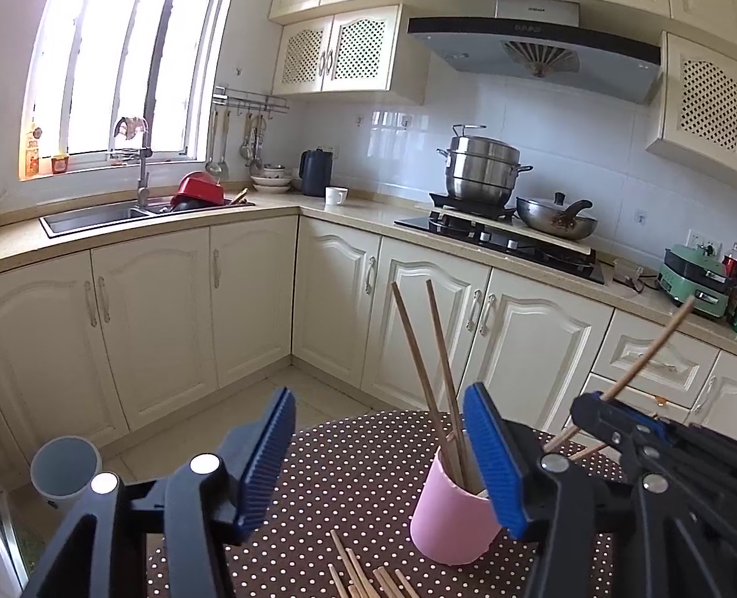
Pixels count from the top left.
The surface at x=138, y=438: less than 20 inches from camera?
No.
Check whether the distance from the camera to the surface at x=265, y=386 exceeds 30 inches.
Yes.
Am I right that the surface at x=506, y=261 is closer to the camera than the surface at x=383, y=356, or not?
Yes.
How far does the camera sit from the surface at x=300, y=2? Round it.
Approximately 53 inches.
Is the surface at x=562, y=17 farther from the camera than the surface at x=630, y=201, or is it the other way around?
The surface at x=630, y=201.
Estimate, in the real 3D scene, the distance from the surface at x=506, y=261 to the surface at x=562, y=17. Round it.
Approximately 37 inches.
